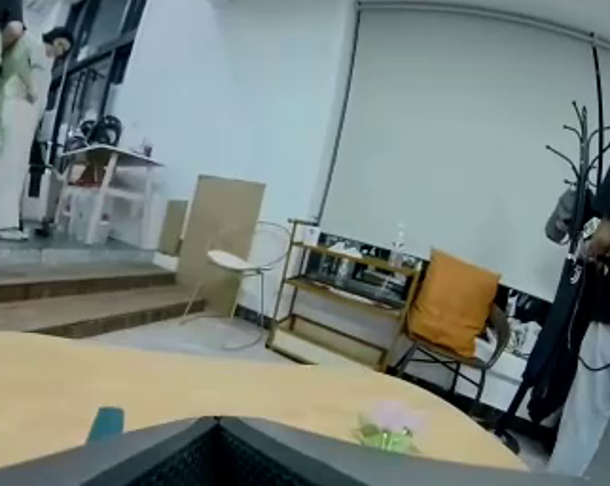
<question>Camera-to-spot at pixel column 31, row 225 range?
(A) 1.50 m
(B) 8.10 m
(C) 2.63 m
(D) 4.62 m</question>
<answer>(A)</answer>
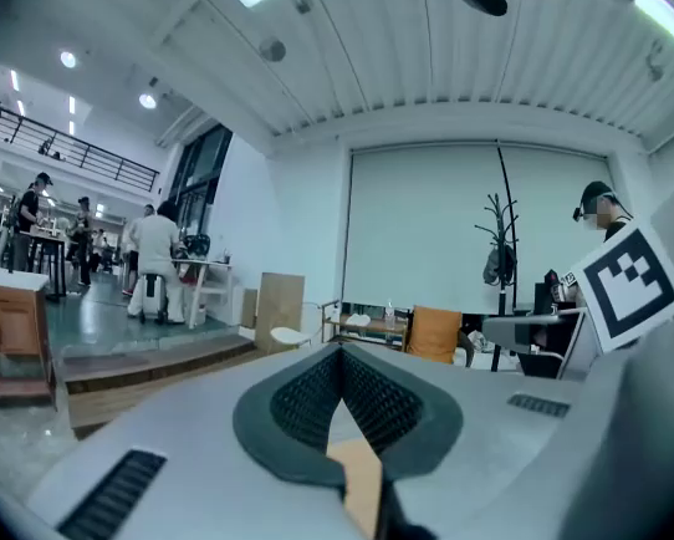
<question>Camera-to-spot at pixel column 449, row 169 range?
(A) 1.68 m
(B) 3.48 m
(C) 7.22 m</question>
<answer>(A)</answer>
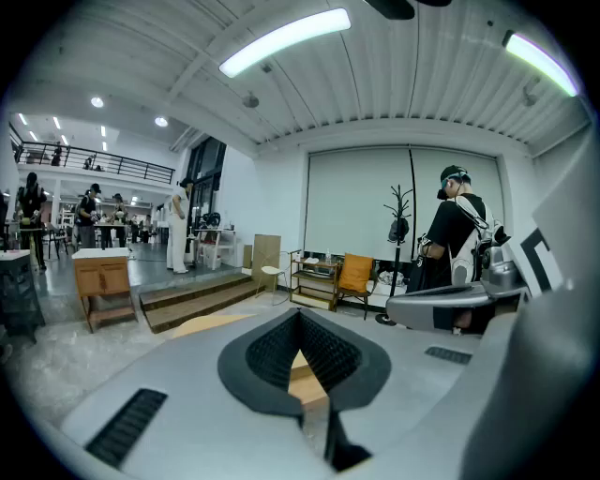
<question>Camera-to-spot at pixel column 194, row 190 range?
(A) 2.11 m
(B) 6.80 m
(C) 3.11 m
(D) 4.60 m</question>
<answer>(D)</answer>
